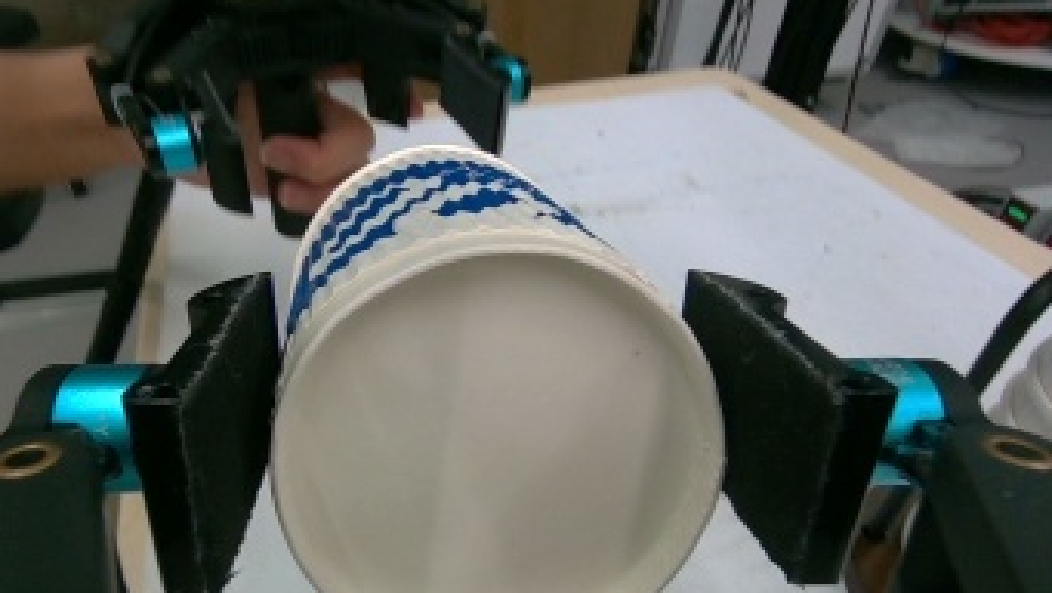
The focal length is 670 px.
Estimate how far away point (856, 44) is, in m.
2.094
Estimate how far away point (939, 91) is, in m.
2.250
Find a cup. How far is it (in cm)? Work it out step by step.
Pixel: (495, 452)
Edges: (310, 578), (624, 263)
Apparent size = sqrt((624 - 310)^2 + (578 - 263)^2) = 445 px
Real size ≈ 5.7 cm
Depth = focal length * real size / apparent size = 670 * 5.7 / 445 = 8.6 cm
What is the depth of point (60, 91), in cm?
32.5
